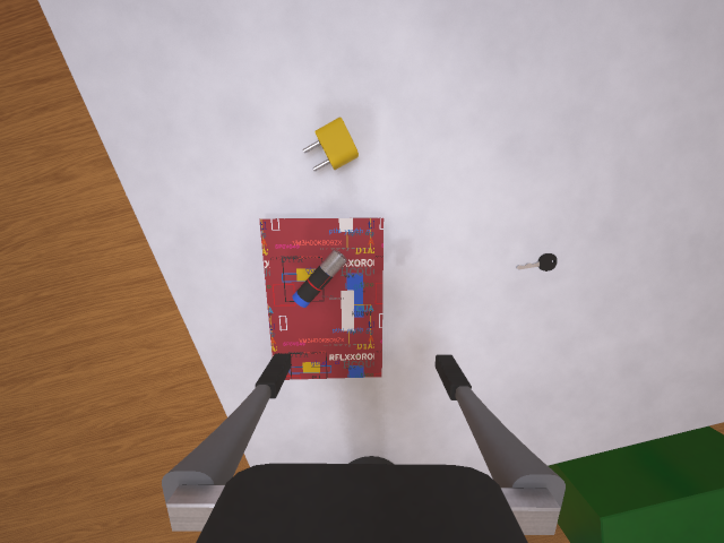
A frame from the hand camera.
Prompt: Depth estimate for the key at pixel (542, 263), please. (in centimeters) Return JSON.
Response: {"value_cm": 29.1}

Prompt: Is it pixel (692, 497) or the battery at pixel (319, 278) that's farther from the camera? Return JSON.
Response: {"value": "pixel (692, 497)"}

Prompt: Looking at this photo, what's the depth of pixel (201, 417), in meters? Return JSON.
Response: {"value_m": 1.110}

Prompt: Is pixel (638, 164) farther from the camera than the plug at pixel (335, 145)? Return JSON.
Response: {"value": true}

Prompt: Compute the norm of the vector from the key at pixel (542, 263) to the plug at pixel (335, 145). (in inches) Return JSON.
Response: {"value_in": 10.3}

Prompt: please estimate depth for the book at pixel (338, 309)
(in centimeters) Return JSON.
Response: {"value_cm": 27.3}

